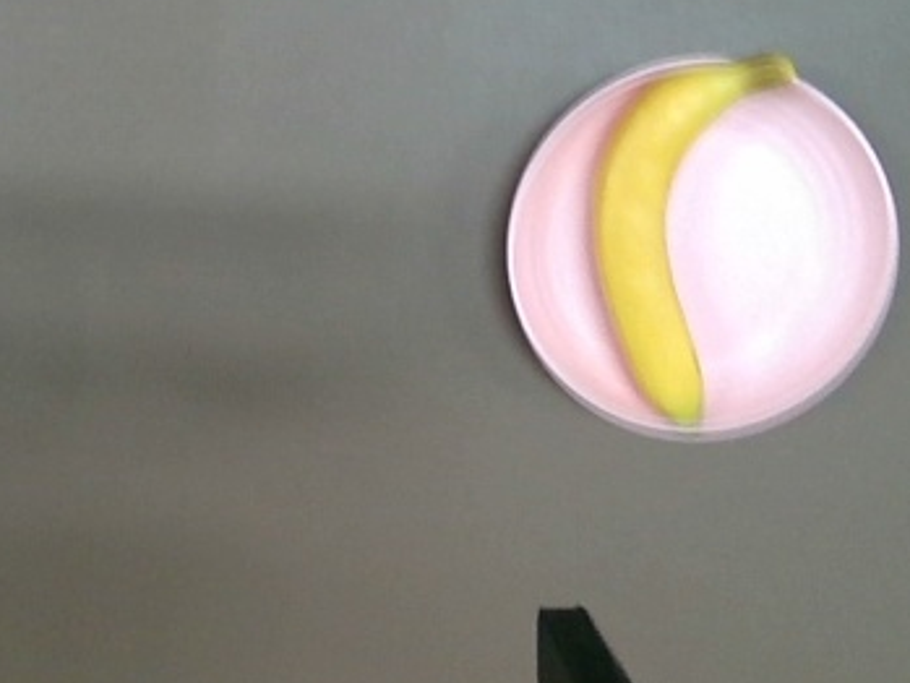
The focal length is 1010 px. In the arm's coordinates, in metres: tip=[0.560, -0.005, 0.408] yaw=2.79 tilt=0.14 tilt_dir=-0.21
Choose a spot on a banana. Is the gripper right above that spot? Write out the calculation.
Banana: pixel (647, 149)
Spot straight below the gripper: (382, 266)
Offset right in the picture ≈ 0.137 m
Offset up in the picture ≈ 0.065 m
Picture right, in the arm's axes = (cos(yaw), sin(yaw)) = (cos(2.79), sin(2.79)) = (-0.939, 0.344)
Picture up, in the arm's axes = (-sin(yaw), cos(yaw)) = (-0.344, -0.939)
Move = offset right · picture right + offset up · picture up = 0.137 · (-0.939, 0.344) + 0.065 · (-0.344, -0.939) = (-0.151, -0.014) m
Goal = tip + move = (0.560, -0.005) + (-0.151, -0.014) = (0.409, -0.019) m
Length of the move = √((-0.151)² + (-0.014)²) = 0.152 m
Lined up (within 0.02 m)? 0.152 ≥ 0.02, so no
